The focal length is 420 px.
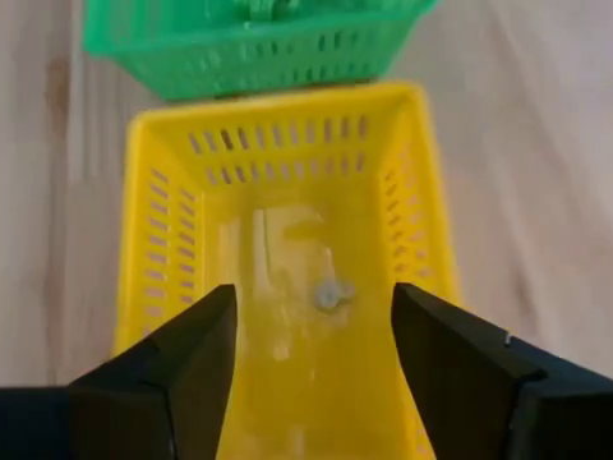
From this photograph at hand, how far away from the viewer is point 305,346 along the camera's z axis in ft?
0.604

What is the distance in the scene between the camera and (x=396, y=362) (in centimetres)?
18.1

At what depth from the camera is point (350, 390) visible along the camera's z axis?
18.0 centimetres

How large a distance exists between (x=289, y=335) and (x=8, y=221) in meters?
0.165

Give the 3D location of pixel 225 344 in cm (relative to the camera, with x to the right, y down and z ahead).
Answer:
(-1.8, 2.5, 8.8)

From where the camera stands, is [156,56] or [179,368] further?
[156,56]

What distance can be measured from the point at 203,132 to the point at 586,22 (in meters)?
0.206

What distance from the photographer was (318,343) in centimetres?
18.4

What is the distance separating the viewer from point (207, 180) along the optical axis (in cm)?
19.6

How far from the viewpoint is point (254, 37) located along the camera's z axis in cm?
17.1

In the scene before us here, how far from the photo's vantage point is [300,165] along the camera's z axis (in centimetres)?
19.2

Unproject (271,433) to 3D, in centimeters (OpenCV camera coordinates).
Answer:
(-1.5, 8.6, 17.4)

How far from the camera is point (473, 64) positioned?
0.721 feet

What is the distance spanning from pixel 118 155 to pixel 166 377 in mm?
191

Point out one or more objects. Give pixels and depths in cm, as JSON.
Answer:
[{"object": "green basket", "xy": [249, 53], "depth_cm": 18.1}, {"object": "yellow plastic slotted basket", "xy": [161, 243], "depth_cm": 16.5}]

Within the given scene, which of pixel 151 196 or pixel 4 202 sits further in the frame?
pixel 4 202

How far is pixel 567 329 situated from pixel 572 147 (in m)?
0.086

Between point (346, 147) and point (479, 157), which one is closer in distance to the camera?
point (346, 147)
